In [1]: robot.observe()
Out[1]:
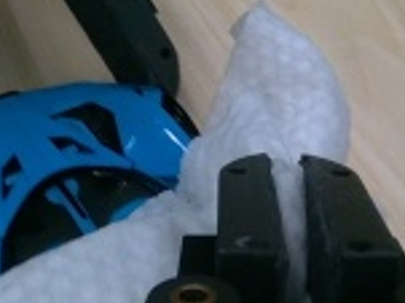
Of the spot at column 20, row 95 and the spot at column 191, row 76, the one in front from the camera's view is the spot at column 20, row 95.
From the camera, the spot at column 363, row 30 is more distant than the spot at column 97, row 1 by 5.1 centimeters.
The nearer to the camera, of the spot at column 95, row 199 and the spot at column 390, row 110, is the spot at column 95, row 199.
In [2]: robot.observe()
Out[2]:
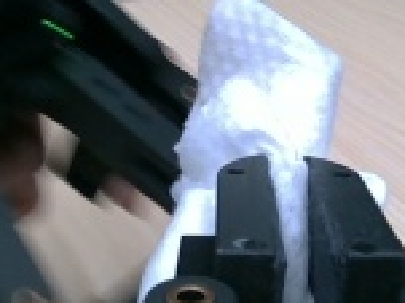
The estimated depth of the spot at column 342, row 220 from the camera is 7.9 centimeters.
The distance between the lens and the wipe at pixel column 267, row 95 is 11.8 centimeters.
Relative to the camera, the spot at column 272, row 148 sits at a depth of 10.7 centimeters.
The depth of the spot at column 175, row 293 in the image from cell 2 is 6.8 centimeters.
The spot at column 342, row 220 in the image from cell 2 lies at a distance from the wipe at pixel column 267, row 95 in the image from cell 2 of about 4.4 centimeters.
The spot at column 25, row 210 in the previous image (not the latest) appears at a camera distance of 12.2 centimeters.
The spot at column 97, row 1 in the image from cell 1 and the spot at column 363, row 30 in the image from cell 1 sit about 9.2 centimeters from each other.
